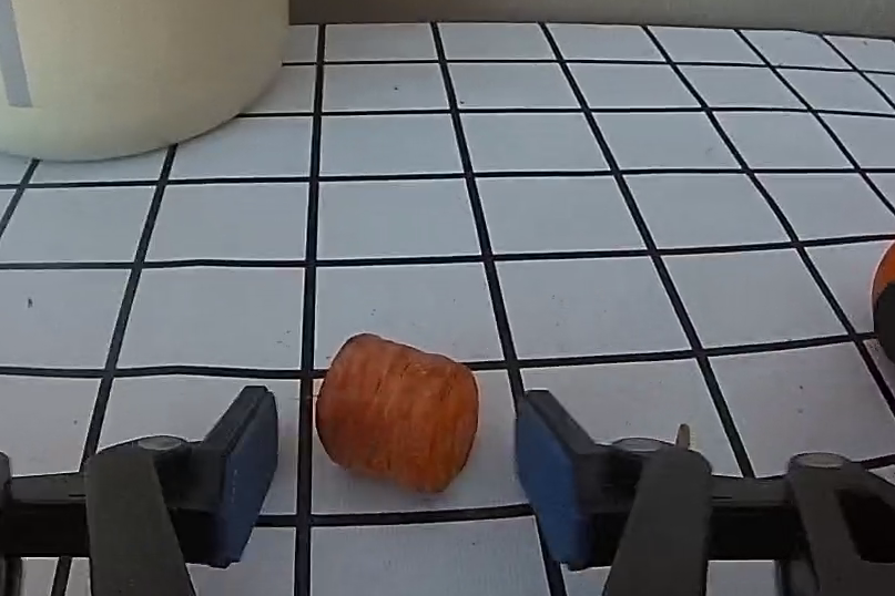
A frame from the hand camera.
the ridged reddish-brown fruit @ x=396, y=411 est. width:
1.2 inches
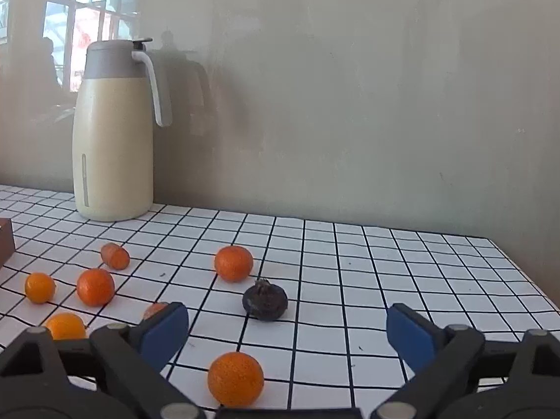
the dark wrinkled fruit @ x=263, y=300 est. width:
1.7 inches
